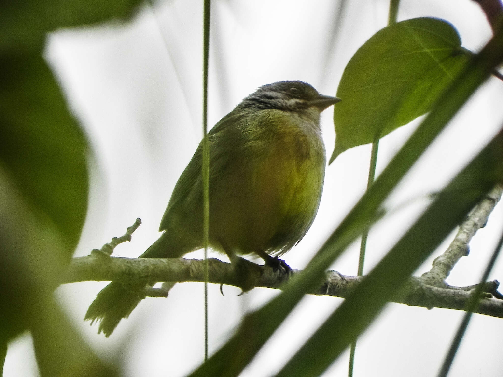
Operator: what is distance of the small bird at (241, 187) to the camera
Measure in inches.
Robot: 12
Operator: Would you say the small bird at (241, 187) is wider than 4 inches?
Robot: No
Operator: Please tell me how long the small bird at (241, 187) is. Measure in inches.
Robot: 6
